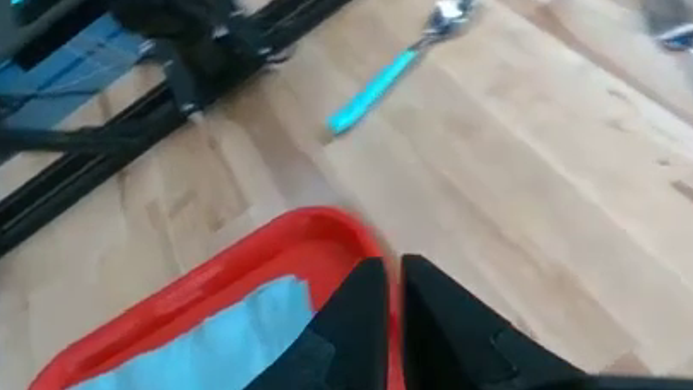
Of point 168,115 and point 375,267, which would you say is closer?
point 375,267

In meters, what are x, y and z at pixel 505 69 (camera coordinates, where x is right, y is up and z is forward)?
(0.141, 0.112, 0.492)

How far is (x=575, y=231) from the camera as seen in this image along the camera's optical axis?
1.272 ft

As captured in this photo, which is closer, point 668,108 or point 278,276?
point 668,108

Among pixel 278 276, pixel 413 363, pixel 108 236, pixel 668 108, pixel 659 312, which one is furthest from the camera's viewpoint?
pixel 108 236

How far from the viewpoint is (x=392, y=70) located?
0.537m

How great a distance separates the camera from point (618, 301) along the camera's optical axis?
35.3 cm

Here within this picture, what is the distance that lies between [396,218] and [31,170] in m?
0.531

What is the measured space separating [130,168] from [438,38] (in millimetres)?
378

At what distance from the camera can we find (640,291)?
351 mm

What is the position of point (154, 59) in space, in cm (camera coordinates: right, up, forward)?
(-26.3, 18.7, 74.8)

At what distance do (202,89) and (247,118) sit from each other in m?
0.076

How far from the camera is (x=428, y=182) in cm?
46.1

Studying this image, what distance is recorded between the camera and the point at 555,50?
1.573 ft

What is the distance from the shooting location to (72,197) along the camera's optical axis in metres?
0.651

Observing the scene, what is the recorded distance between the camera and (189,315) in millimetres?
486

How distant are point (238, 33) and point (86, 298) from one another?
0.328 meters

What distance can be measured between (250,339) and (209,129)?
273mm

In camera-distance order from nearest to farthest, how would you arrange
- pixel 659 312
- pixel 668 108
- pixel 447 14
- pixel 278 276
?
pixel 659 312 → pixel 668 108 → pixel 278 276 → pixel 447 14

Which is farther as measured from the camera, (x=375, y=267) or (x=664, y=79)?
(x=664, y=79)

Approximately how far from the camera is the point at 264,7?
684 mm

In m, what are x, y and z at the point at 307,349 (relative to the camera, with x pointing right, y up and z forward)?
(-0.005, -0.019, 0.067)

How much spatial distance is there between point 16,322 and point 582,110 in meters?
0.592
